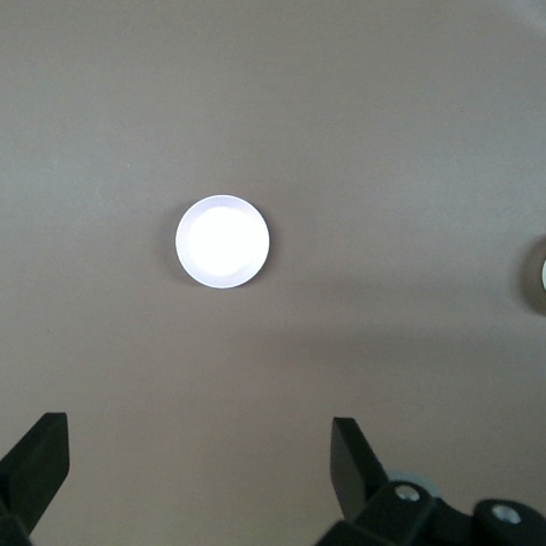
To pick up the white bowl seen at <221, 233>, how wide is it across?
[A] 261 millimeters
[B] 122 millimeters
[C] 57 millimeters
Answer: [B] 122 millimeters
